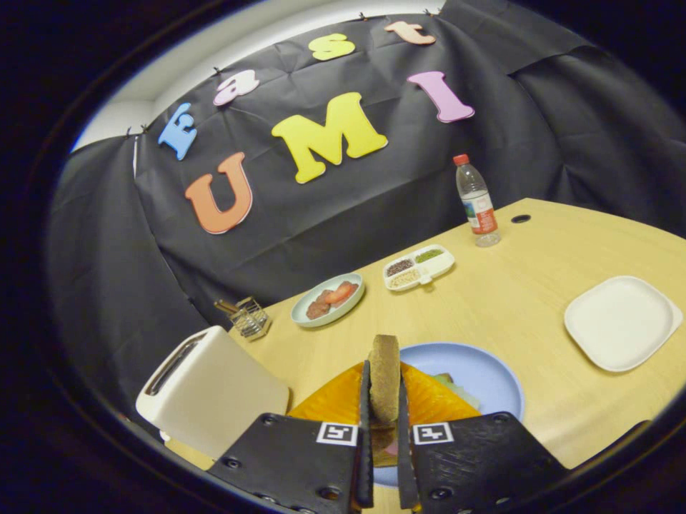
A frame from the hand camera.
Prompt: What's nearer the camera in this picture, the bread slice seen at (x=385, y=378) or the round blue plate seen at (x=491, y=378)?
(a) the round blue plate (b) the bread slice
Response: (b) the bread slice

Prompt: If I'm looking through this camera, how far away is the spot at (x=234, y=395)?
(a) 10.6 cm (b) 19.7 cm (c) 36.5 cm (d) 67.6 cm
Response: (b) 19.7 cm

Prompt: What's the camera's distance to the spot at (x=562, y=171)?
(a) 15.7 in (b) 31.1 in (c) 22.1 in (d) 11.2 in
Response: (c) 22.1 in

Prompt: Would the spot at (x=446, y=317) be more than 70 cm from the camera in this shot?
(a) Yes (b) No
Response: (b) No

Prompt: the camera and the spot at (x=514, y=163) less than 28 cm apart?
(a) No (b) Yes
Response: (a) No

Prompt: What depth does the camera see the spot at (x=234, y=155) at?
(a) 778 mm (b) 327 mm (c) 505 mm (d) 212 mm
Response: (a) 778 mm

